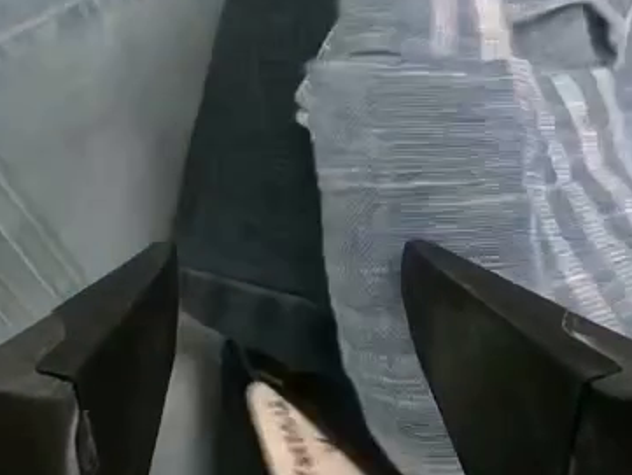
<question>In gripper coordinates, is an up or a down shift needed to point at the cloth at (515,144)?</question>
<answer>up</answer>
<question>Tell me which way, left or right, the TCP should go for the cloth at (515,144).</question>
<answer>right</answer>
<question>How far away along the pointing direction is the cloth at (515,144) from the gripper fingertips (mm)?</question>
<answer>12 millimeters</answer>
